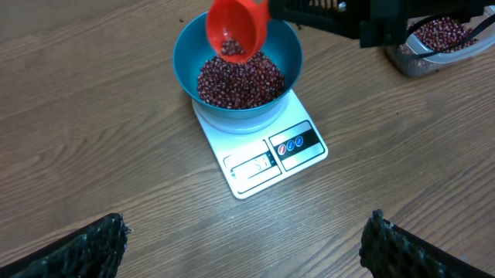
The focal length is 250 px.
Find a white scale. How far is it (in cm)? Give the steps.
Location: (268, 146)
Opposite edges: (213, 152), (304, 109)
Size in pixels = √((304 - 213)² + (152 - 109)²) = 101 px
Real size ≈ 15.2 cm
Depth = focal length × real size / size in pixels = 250 × 15.2 / 101 = 37.6 cm
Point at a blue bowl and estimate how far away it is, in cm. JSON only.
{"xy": [193, 50], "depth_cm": 35.9}
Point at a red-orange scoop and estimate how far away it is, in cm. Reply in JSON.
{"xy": [237, 18], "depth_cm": 25.0}
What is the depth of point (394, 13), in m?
0.148
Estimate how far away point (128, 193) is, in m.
0.360
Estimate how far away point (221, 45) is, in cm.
27.5
